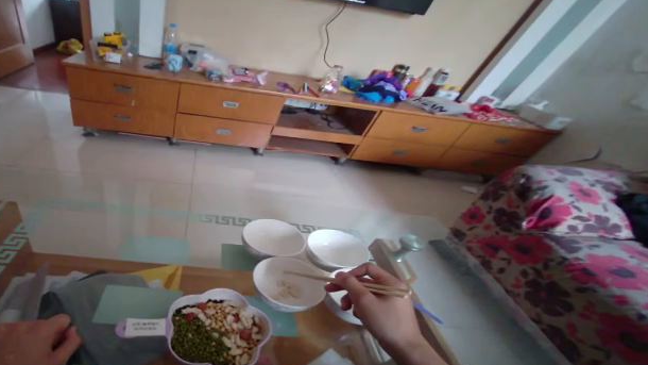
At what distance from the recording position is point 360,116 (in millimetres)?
2455

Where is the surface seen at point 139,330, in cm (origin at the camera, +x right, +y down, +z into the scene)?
(-22.5, 24.8, 35.3)

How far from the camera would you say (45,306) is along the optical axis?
519 millimetres

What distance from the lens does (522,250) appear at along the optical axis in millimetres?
1302

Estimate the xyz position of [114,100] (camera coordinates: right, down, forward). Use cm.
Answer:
(-100.1, -54.4, 144.1)

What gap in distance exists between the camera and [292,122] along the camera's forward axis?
2.049 metres

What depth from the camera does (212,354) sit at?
1.251 ft

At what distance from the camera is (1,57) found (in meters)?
1.939

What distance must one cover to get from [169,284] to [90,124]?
1374 mm

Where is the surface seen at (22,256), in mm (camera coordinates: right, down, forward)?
(-790, 258, 679)

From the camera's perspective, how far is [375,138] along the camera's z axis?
2.074 metres

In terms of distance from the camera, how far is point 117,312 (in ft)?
1.339

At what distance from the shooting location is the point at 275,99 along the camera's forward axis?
5.610ft

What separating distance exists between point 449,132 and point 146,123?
1.688m
